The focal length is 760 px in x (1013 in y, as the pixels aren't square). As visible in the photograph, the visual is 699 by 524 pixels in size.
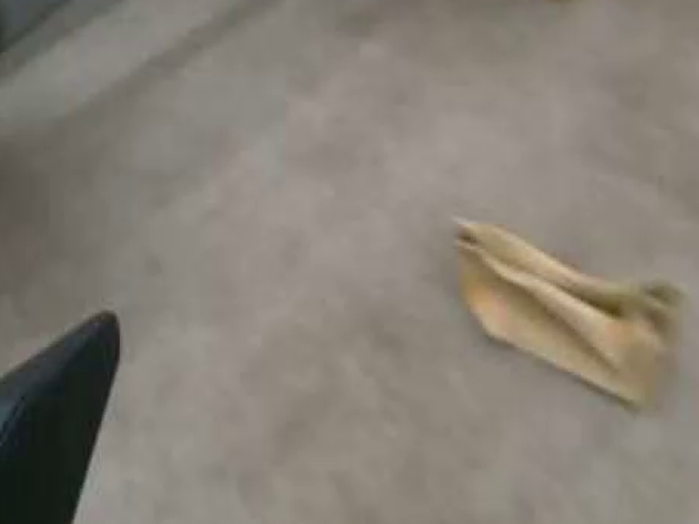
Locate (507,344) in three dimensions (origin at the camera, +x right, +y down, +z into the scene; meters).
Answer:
(0.131, 0.051, 0.627)

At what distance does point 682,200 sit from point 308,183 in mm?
358

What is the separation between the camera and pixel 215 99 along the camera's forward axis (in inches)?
32.80

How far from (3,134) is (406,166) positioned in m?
0.437

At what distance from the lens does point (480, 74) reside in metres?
0.831

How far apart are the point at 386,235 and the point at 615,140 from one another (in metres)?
0.252

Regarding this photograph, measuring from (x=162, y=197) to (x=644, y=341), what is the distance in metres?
0.456

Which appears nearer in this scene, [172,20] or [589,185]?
[589,185]

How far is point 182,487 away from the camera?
0.573 metres

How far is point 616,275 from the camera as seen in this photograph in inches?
26.12

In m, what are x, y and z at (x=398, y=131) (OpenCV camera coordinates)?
(0.052, -0.102, 0.786)

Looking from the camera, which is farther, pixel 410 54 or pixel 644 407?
pixel 410 54

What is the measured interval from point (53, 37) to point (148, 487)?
520mm

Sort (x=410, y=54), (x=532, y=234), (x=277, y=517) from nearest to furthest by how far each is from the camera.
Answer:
(x=277, y=517)
(x=532, y=234)
(x=410, y=54)

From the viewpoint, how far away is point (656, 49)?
839mm

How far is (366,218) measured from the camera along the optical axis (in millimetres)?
718

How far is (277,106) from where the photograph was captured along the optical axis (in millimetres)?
820

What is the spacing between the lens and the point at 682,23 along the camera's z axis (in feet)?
2.826

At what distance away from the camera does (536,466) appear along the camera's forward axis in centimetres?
56.6

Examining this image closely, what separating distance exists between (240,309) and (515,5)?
459 millimetres

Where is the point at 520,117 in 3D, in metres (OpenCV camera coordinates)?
(0.179, -0.114, 0.788)

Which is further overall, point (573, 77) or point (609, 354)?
point (573, 77)

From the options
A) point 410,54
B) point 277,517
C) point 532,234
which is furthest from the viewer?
point 410,54
